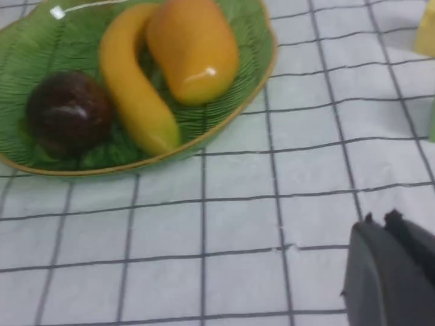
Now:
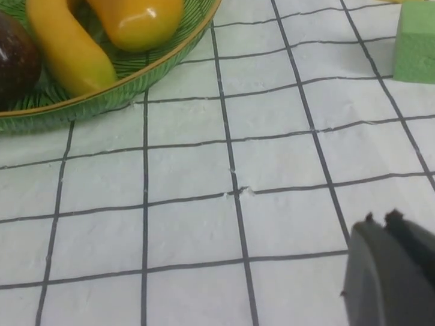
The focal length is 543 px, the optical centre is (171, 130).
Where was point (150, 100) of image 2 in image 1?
[207, 153]
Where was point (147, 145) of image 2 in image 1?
[205, 198]
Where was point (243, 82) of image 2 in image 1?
[291, 138]
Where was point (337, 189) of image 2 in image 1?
hidden
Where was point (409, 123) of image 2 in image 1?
out of view
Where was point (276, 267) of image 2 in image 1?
[317, 322]
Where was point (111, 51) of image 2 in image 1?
[172, 103]
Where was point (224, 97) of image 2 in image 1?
[274, 152]
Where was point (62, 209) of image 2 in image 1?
[131, 255]
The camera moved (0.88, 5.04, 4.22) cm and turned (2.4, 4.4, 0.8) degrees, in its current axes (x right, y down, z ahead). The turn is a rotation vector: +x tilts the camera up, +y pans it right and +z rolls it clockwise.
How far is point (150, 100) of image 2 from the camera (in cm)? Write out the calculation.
In image 1: (207, 153)
Lens distortion: small
With the camera's turn undone = (207, 153) rotated by (-2.4, -4.4, -0.8) degrees = (166, 176)
Shift in y = 176 - 100 = 76 px
Pixels from centre = 176 - 130 = 46 px
Depth = (focal length * move down - pixels from centre * move ahead) / shift = (543 * 5.04 - 46 * 4.22) / 76 = (2736.72 - 194.12) / 76 = 2542.6 / 76 = 33.5 cm
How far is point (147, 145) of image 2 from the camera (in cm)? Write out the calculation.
In image 1: (205, 198)
Lens distortion: small
With the camera's turn undone = (205, 198) rotated by (-2.4, -4.4, -0.8) degrees = (164, 221)
Shift in y = 221 - 145 = 76 px
Pixels from centre = 221 - 130 = 91 px
Depth = (focal length * move down - pixels from centre * move ahead) / shift = (543 * 5.04 - 91 * 4.22) / 76 = (2736.72 - 384.02) / 76 = 2352.7 / 76 = 31.0 cm
